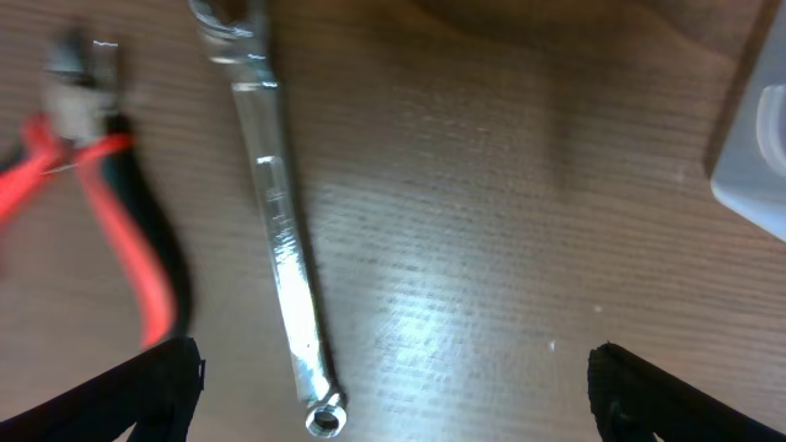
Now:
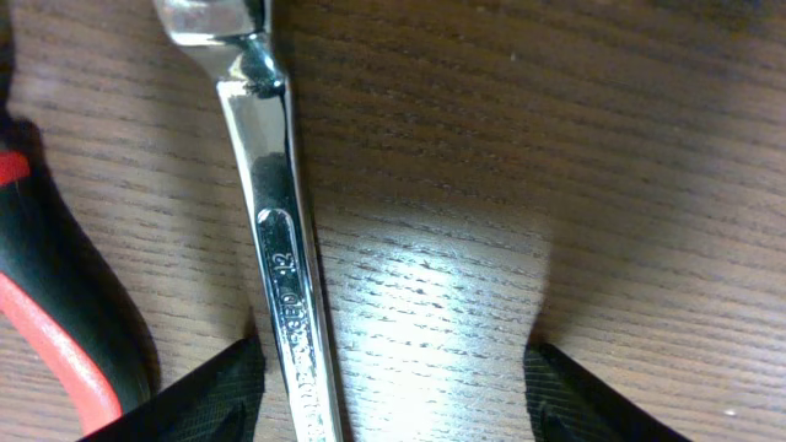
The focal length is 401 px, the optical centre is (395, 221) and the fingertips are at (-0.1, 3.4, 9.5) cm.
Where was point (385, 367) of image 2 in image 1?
[346, 279]
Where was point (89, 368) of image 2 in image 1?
[152, 279]
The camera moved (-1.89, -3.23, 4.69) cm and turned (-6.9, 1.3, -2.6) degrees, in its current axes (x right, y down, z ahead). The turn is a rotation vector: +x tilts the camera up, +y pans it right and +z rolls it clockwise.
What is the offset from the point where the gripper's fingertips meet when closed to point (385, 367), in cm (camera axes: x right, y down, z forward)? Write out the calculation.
Same point in image 1: (346, 279)
Lens distortion: small
Corrected for the turn = (346, 279) rotated by (6.9, -1.3, 2.6) degrees = (336, 228)
Parallax in y = 228 - 367 = -139 px
Pixels from centre = 228 - 221 = 7 px
Depth = (focal length * move down - pixels from centre * move ahead) / parallax = (401 * (-3.23) - 7 * 4.69) / (-139) = (-1295.23 - 32.83) / (-139) = -1328.06 / (-139) = 9.6 cm
Right of the camera = (x - centre x) * depth / focal length = (385 - 395) * 9.6 / 401 = -0.2 cm
Down from the camera = (y - centre y) * depth / focal length = (367 - 221) * 9.6 / 401 = 3.5 cm
From the fingertips = (right, down, depth) - fingertips = (-0.2, 3.5, 9.6) - (-0.1, 3.4, 9.5) = (-0.1, 0.1, 0.1) cm
Between the fingers? yes
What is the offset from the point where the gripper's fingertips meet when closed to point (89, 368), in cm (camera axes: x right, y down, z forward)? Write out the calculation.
Same point in image 1: (152, 279)
Lens distortion: small
Corrected for the turn = (152, 279) rotated by (6.9, -1.3, 2.6) degrees = (140, 219)
Parallax in y = 219 - 368 = -149 px
Pixels from centre = 219 - 221 = -2 px
Depth = (focal length * move down - pixels from centre * move ahead) / parallax = (401 * (-3.23) - (-2) * 4.69) / (-149) = (-1295.23 - (-9.38)) / (-149) = -1285.85 / (-149) = 8.6 cm
Right of the camera = (x - centre x) * depth / focal length = (89 - 395) * 8.6 / 401 = -6.6 cm
Down from the camera = (y - centre y) * depth / focal length = (368 - 221) * 8.6 / 401 = 3.2 cm
From the fingertips = (right, down, depth) - fingertips = (-6.6, 3.2, 8.6) - (-0.1, 3.4, 9.5) = (-6.5, -0.2, -0.9) cm
Between the fingers? no
